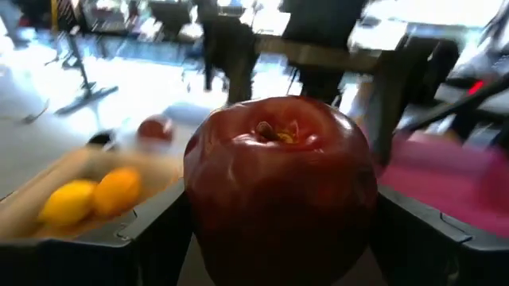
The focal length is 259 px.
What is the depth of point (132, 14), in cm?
198.9
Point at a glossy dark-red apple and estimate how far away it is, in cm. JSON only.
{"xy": [280, 187], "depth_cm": 7.8}
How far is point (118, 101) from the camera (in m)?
2.617
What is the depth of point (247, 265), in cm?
8.5
